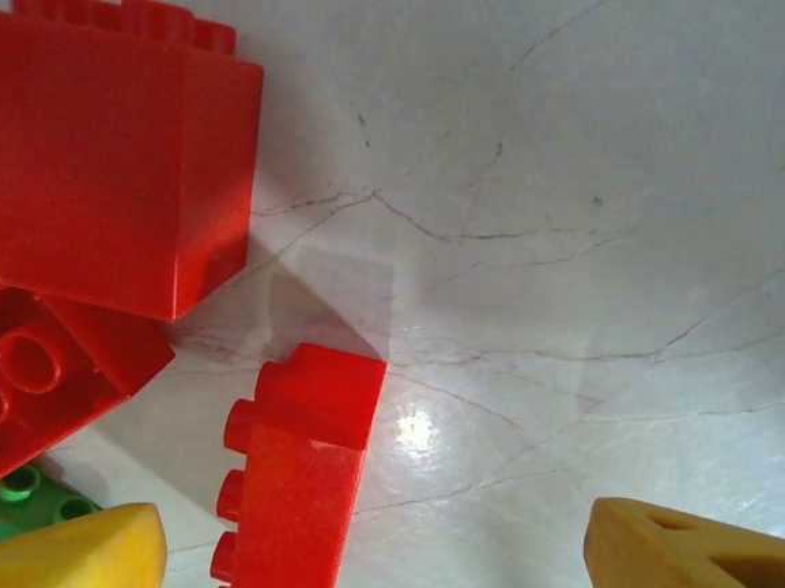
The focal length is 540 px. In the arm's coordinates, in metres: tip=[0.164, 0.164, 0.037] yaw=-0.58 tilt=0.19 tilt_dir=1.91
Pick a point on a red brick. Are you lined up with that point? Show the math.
Red brick: pixel (295, 516)
Spot straight below the gripper: (391, 442)
Offset right in the picture ≈ -0.014 m
Offset up in the picture ≈ 0.001 m
Picture right, in the arm's axes = (cos(yaw), sin(yaw)) = (cos(-0.58), sin(-0.58)) = (0.836, -0.548)
Picture up, in the arm's axes = (-sin(yaw), cos(yaw)) = (0.548, 0.836)
Move = offset right · picture right + offset up · picture up = -0.014 · (0.836, -0.548) + 0.001 · (0.548, 0.836) = (-0.011, 0.009) m
New position = tip + move = (0.164, 0.164) + (-0.011, 0.009) = (0.153, 0.173) m
Length of the move = √((-0.011)² + 0.009²) = 0.014 m
Lined up (within 0.02 m)? 0.014 < 0.02, so yes
